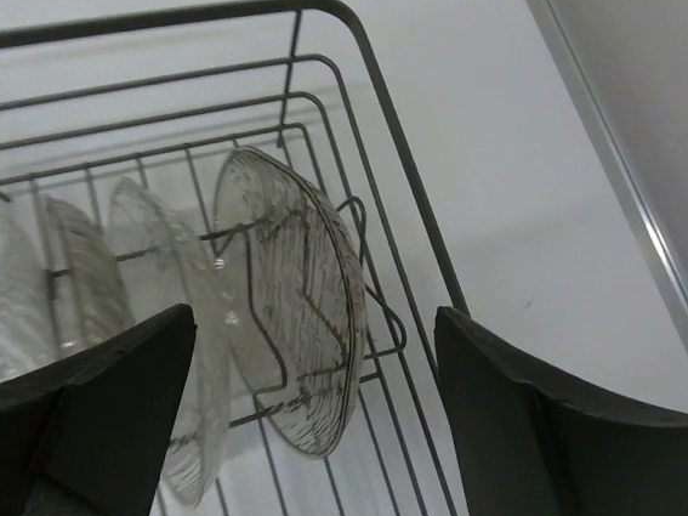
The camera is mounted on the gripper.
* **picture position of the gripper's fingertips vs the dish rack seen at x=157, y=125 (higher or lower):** lower
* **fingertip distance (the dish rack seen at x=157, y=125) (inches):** 9
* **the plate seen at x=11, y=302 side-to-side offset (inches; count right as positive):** -4
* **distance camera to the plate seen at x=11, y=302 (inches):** 6
